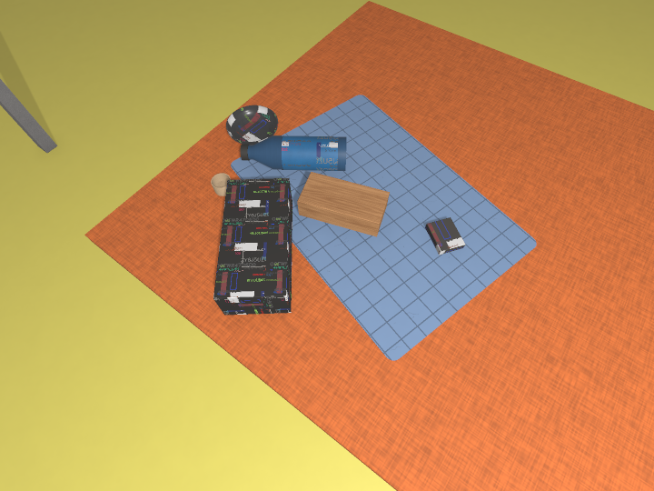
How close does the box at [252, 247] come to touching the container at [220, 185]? 27 millimeters
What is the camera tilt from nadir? 30 degrees
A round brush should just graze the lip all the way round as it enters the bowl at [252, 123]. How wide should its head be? 101 millimeters
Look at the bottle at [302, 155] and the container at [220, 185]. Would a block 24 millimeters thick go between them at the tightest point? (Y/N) Y
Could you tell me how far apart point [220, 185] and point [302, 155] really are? 164 millimeters
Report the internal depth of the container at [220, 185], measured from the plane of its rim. 19 millimeters
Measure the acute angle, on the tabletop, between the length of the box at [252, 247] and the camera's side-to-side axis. 88 degrees
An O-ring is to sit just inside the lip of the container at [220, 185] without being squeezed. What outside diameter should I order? 33 millimeters
